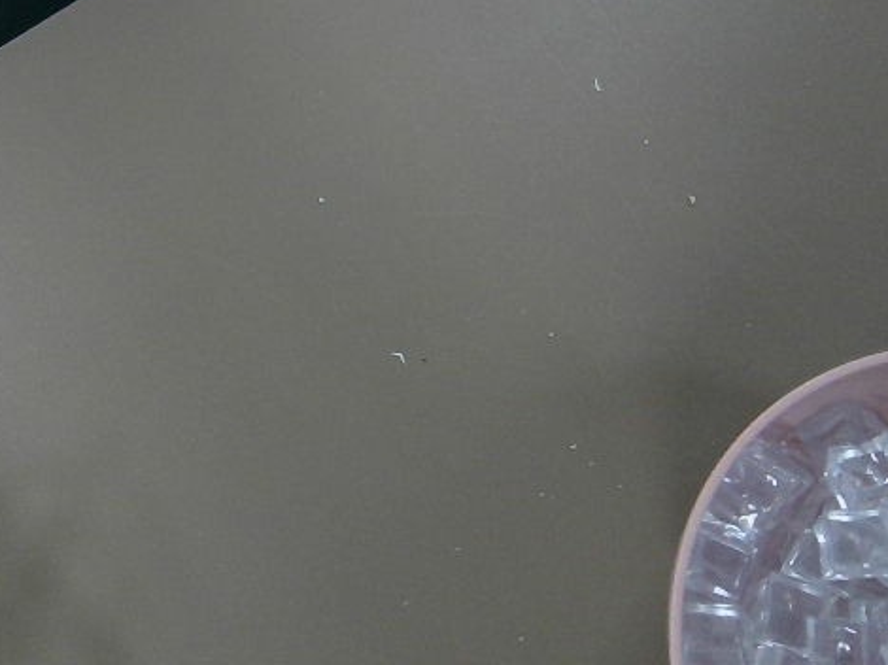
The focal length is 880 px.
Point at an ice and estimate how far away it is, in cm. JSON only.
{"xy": [858, 546], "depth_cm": 30.9}
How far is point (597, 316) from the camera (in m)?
0.403
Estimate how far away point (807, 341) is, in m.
0.388
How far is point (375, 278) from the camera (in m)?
0.423
